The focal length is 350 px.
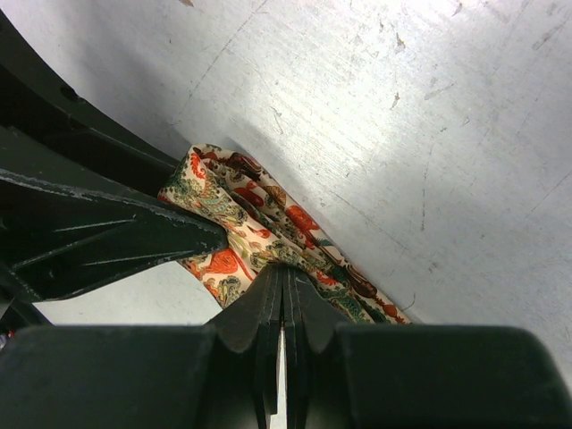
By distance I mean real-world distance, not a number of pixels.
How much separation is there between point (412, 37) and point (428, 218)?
0.061m

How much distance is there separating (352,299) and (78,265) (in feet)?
0.379

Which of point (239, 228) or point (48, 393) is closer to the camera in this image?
point (48, 393)

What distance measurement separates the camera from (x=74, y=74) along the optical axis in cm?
19.0

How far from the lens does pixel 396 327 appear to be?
32mm

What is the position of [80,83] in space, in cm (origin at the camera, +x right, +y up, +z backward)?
(-11.1, 7.1, -19.0)

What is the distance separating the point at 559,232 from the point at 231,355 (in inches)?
4.61

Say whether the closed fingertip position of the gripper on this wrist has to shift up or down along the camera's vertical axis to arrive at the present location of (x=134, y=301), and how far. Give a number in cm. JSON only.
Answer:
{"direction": "down", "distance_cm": 4.6}

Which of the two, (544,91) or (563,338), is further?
(563,338)

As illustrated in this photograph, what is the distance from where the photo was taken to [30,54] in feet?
0.435

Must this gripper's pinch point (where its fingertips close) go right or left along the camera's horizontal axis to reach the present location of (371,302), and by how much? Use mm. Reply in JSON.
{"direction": "right", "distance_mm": 39}

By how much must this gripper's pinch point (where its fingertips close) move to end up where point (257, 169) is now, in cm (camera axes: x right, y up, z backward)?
(-0.8, 3.8, -0.4)

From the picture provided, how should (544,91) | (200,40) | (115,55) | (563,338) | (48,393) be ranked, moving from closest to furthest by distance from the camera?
(48,393), (544,91), (563,338), (200,40), (115,55)

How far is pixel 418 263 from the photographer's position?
0.137m

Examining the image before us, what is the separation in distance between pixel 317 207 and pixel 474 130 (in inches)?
2.54

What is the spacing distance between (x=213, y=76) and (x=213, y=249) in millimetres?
73

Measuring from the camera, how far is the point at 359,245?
0.146 metres

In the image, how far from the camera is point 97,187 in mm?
123

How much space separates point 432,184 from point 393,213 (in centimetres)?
1.8

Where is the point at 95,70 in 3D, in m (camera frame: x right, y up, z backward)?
(-0.098, 0.074, -0.181)

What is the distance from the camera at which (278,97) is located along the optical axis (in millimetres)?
138

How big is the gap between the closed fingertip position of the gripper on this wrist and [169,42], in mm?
105

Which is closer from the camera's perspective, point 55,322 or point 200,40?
point 200,40

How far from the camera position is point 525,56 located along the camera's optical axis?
0.097 meters

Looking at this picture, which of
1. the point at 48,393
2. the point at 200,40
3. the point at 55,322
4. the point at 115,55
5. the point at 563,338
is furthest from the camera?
the point at 55,322

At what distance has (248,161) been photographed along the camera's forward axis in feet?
0.500

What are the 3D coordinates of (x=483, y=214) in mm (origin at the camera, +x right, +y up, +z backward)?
(68, 0, -118)
